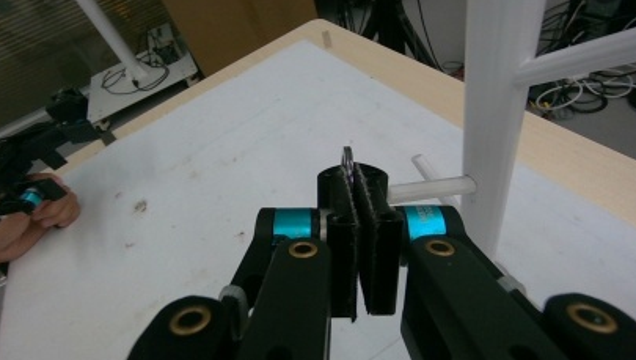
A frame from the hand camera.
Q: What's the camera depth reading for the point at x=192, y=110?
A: approximately 52.3 centimetres
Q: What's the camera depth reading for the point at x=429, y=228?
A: approximately 8.4 centimetres
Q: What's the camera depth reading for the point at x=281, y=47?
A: approximately 61.3 centimetres
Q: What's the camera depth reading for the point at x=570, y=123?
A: approximately 131.2 centimetres
